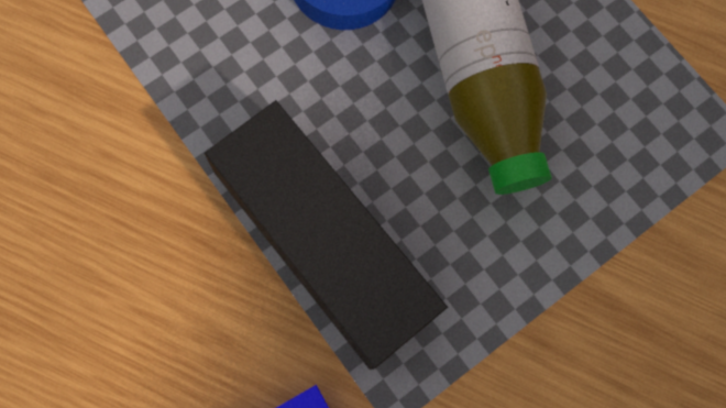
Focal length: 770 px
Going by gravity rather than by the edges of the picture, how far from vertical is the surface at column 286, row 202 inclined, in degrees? 90 deg.
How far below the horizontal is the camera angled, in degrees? 77 deg.
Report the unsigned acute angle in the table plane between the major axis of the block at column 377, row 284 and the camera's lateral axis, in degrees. 51 deg.
